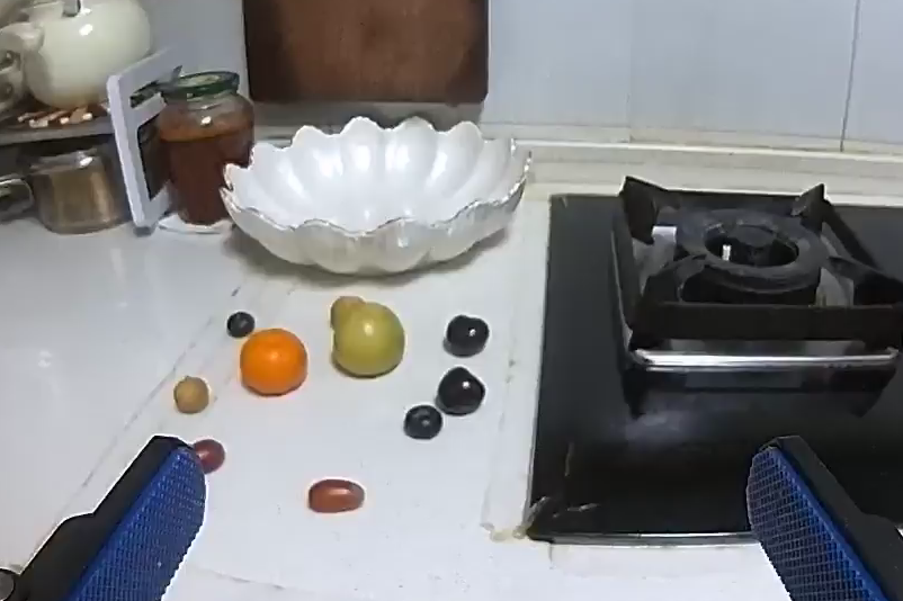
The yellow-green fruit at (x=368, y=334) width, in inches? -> 1.8
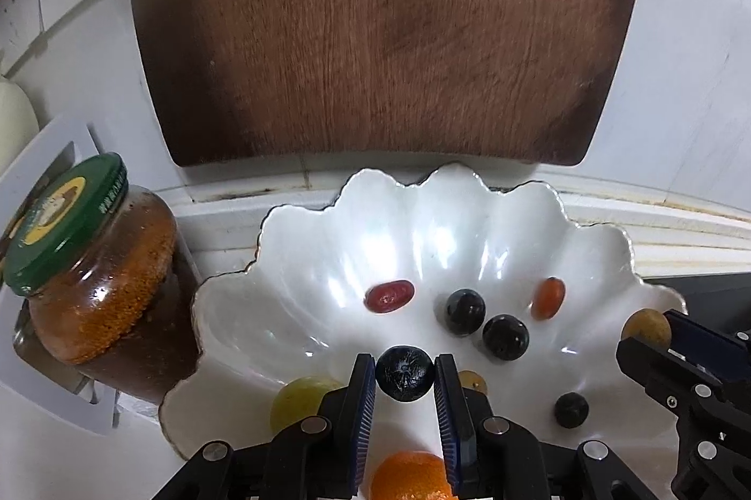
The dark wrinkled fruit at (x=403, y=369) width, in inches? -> 0.9
